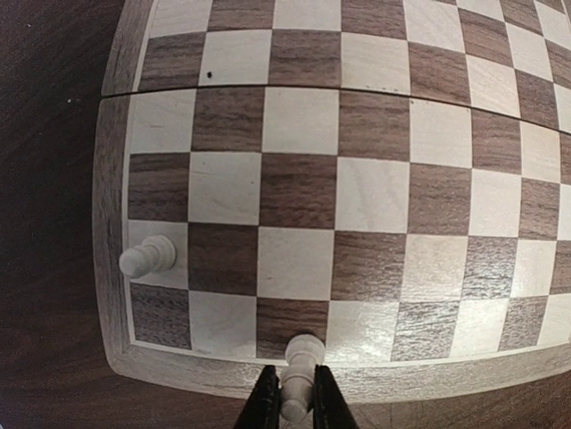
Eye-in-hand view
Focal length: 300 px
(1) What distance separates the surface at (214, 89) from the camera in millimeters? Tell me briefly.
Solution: 118 millimeters, roughly.
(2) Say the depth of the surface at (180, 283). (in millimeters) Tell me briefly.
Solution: About 124 millimeters from the camera.
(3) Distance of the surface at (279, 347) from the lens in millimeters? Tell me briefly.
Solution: Maybe 125 millimeters.
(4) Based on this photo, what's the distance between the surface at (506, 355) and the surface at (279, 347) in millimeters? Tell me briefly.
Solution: About 120 millimeters apart.
